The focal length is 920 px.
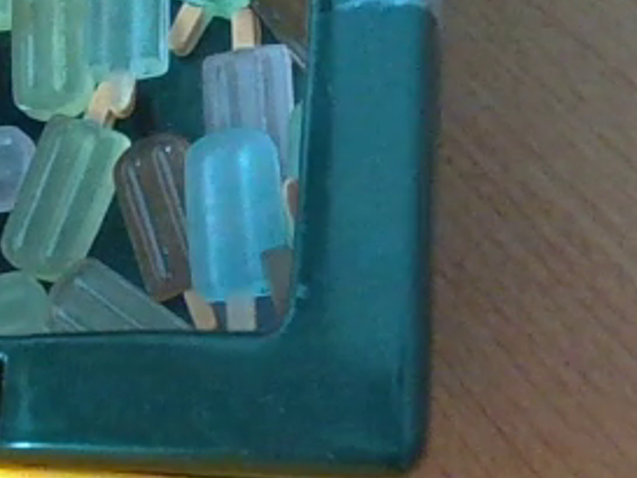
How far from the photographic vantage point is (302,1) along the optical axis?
0.493 feet

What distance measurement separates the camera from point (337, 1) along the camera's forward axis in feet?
0.25

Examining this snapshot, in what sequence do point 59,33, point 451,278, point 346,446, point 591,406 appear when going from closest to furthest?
1. point 346,446
2. point 591,406
3. point 451,278
4. point 59,33

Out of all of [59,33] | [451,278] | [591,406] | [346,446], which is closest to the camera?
[346,446]

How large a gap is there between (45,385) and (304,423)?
21mm

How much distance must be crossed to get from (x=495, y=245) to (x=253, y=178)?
1.48 inches

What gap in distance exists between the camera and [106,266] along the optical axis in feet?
0.49

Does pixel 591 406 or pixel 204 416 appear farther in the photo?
pixel 591 406

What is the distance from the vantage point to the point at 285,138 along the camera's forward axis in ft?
0.47

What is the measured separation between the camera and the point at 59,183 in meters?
0.15

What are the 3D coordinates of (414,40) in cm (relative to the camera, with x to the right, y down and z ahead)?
(0.8, -1.6, 7.5)

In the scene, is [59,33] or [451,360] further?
[59,33]

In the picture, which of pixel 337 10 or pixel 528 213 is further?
pixel 528 213

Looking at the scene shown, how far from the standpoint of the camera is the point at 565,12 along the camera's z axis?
139mm

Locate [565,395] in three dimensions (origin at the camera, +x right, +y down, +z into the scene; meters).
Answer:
(0.034, 0.021, 0.122)

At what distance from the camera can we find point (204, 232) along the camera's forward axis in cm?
14.0

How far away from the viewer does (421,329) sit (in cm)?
6.8

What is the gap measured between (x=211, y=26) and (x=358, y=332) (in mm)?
103

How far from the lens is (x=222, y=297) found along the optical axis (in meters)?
0.14

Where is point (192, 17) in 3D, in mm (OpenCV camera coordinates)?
(-21, -37, 158)

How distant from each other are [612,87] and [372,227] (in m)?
0.07

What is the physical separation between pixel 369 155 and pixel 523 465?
0.07m

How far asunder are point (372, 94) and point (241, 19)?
0.09 metres
